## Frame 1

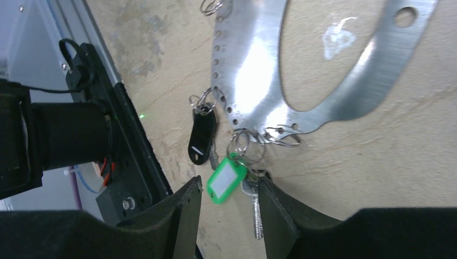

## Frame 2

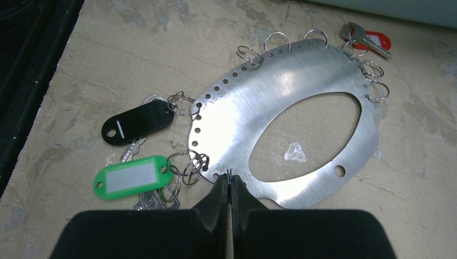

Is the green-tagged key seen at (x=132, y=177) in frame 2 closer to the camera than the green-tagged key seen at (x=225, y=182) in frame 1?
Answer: yes
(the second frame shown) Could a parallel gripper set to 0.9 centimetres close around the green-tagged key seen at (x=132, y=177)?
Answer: no
